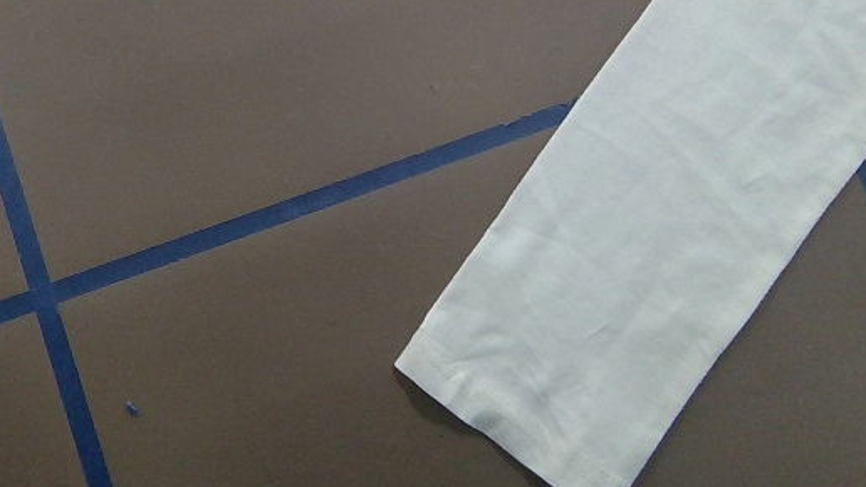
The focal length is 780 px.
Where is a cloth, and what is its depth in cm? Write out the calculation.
Position in the image: (685, 178)
Opposite edges: (618, 49), (829, 201)
Span in pixels = sqrt((829 - 618)^2 + (201 - 49)^2) = 260 px
Real span ≈ 12.8 cm
Distance from the camera = focal length * real span / span in pixels = 780 * 12.8 / 260 = 38.4 cm
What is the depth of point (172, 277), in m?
0.359
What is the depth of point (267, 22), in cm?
38.2
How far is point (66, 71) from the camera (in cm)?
37.1
